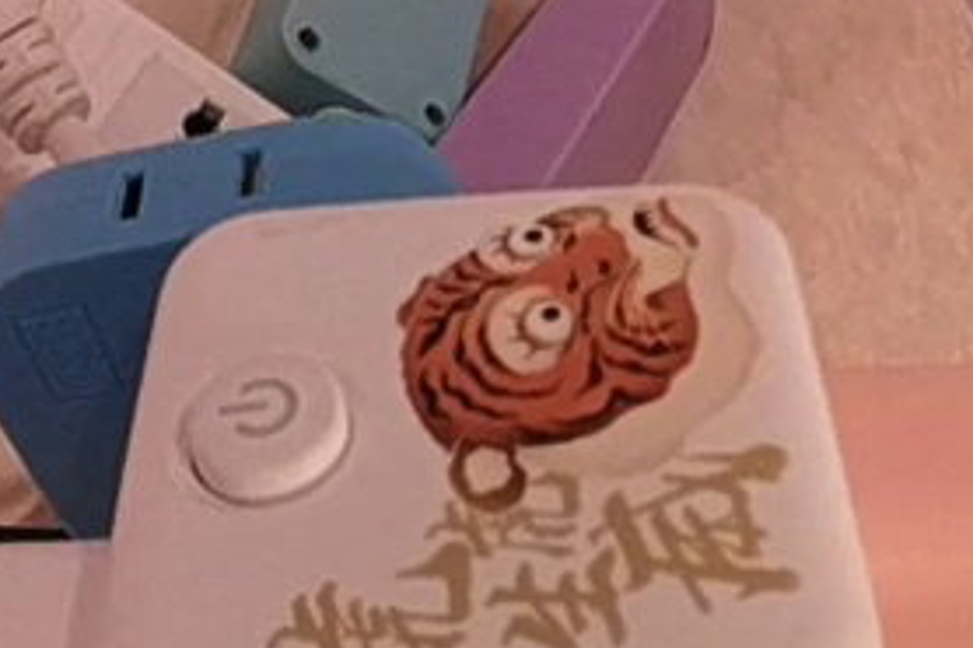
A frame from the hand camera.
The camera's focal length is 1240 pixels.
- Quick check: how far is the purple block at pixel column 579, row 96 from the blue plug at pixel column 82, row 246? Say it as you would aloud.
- nineteen centimetres
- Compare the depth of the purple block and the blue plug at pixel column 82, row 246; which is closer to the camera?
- the blue plug
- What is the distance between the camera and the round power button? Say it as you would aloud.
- nine centimetres
